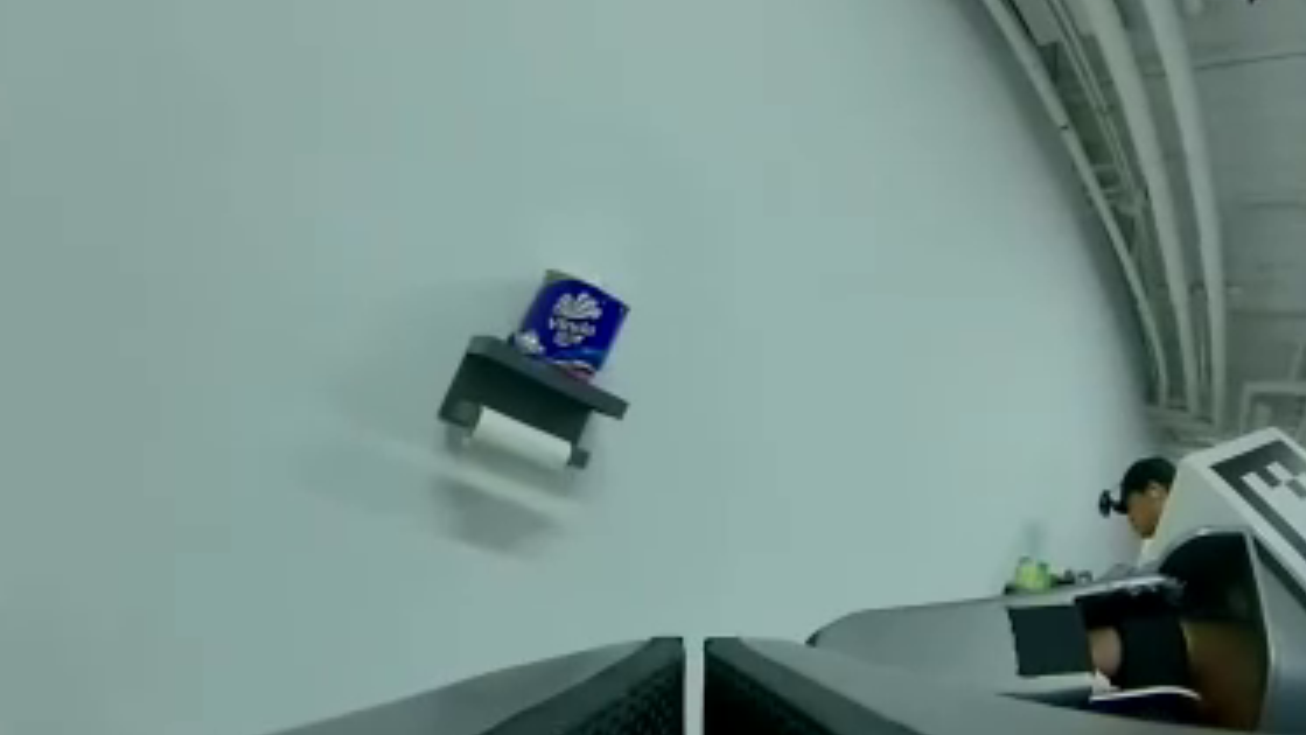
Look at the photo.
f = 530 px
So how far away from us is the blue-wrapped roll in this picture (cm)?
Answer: 53.6
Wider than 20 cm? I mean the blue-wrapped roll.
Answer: No.
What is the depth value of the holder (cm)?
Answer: 61.4
